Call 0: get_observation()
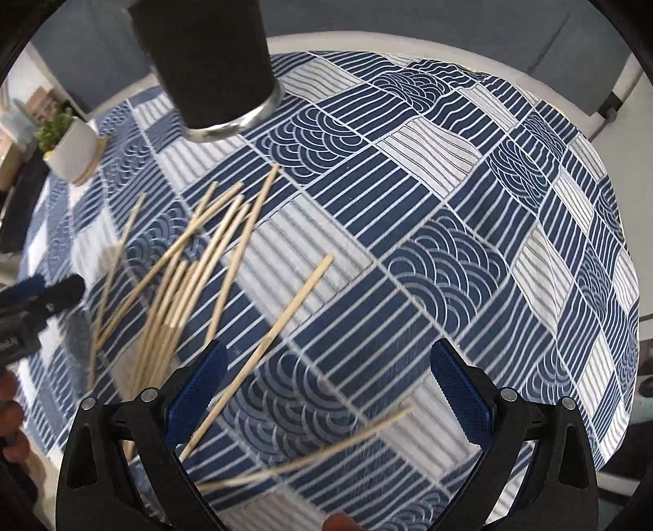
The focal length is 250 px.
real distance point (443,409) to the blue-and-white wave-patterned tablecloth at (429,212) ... 5.4 in
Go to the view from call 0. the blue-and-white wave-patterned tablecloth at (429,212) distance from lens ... 6.6 in
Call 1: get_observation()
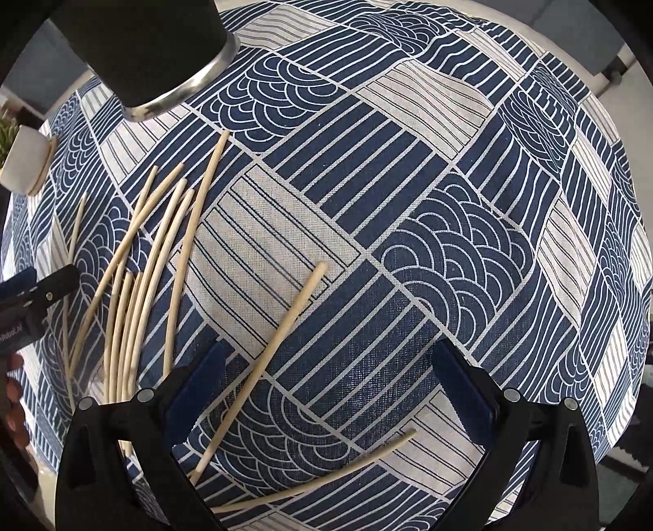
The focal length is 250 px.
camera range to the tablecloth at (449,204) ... 4.6 in
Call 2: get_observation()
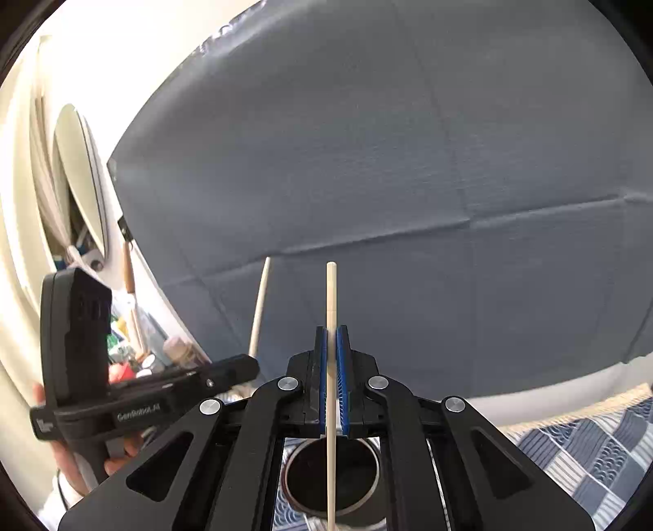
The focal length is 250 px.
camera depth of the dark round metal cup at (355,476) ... 7.9 in
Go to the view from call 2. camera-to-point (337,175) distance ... 8.9 in
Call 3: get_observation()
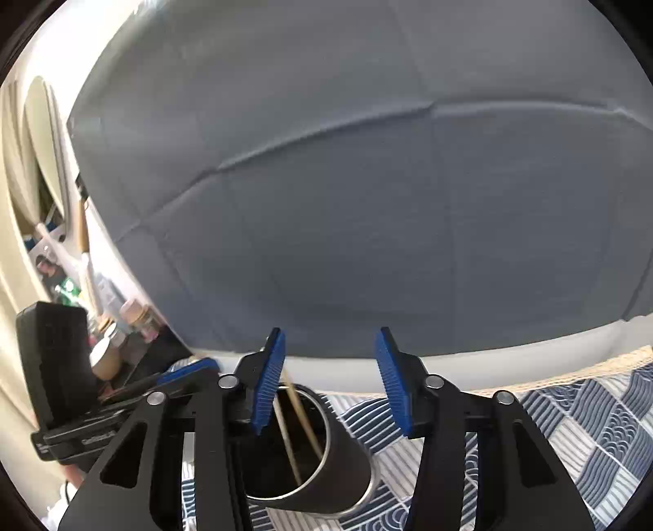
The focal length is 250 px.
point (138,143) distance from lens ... 8.9 in
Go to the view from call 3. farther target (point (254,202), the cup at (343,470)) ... Point (254,202)
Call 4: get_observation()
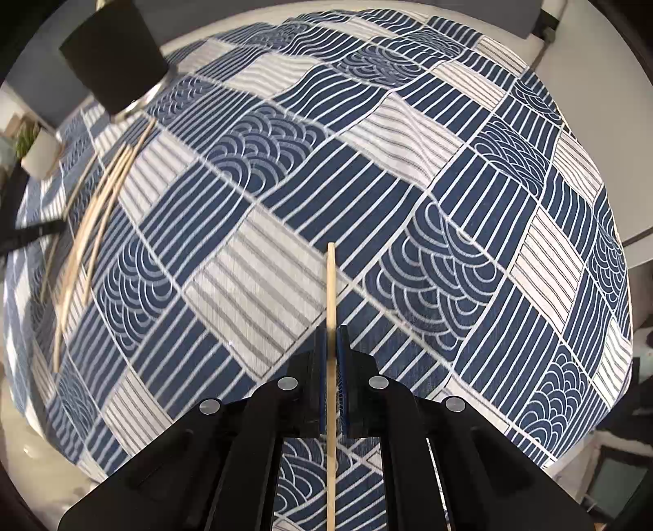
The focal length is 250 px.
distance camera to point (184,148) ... 6.5 in
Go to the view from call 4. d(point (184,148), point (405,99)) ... 7.4 in
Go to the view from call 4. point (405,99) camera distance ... 6.5 in
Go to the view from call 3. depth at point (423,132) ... 6.3 in
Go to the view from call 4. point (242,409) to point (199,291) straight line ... 3.7 in
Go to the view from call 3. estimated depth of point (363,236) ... 9.2 in
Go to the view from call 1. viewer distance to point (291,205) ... 4.6 in
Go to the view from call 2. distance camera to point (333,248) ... 10.5 in
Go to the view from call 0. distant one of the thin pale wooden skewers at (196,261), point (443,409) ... The thin pale wooden skewers at (196,261)
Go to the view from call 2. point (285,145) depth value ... 8.9 in
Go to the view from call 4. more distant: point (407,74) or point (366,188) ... Point (407,74)
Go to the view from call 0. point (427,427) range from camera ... 5.1 in
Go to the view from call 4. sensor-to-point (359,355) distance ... 3.7 in
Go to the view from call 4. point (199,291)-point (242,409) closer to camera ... Point (242,409)
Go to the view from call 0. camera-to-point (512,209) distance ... 6.6 in
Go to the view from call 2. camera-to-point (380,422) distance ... 2.6 in
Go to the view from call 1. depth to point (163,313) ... 4.5 in
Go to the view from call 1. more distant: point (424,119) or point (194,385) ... Point (424,119)
